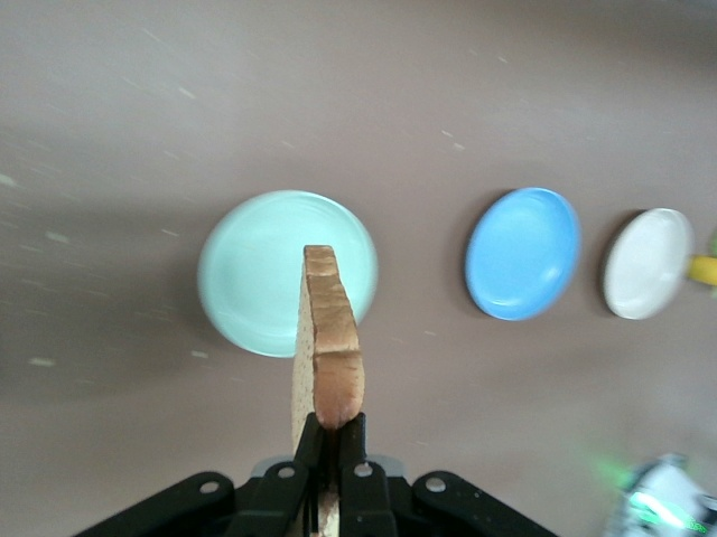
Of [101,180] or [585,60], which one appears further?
[585,60]

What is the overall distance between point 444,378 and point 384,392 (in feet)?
0.33

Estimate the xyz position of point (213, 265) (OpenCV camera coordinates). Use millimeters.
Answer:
(-165, -9, 482)

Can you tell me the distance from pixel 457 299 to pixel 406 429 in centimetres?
21.6

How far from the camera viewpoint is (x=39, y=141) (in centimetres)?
39.7

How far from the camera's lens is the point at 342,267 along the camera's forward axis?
1.773 ft

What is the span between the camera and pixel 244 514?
9.3cm

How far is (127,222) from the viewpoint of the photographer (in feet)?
1.45

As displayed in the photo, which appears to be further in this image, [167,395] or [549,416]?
[549,416]

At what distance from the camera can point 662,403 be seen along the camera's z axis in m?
0.92

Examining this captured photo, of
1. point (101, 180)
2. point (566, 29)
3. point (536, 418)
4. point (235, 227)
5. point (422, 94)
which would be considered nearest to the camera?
point (101, 180)

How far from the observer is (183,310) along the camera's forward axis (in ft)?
1.60

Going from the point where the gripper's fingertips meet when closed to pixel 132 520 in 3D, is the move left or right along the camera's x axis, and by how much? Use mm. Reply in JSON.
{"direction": "left", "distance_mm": 41}

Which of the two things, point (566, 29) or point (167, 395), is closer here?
point (167, 395)

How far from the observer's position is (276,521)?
9.0cm

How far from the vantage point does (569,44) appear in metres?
0.59

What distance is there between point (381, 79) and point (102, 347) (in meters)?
0.43

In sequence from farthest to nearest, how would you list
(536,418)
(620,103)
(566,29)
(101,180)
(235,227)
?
1. (536,418)
2. (620,103)
3. (566,29)
4. (235,227)
5. (101,180)

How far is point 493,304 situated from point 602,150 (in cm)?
29.2

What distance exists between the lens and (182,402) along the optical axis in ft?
1.70

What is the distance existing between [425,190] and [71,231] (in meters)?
0.40

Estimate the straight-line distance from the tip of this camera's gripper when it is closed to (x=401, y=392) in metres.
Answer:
0.49

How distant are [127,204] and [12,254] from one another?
113 mm

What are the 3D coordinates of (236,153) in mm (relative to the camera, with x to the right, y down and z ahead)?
(-135, -129, 465)

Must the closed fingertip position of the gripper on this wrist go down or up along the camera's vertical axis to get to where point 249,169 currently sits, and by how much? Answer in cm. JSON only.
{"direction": "up", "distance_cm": 17.6}

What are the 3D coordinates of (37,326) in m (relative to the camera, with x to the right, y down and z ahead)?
(-0.330, 0.054, 0.438)

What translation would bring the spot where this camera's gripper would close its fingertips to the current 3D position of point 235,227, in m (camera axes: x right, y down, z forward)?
(-0.131, -0.113, 0.319)
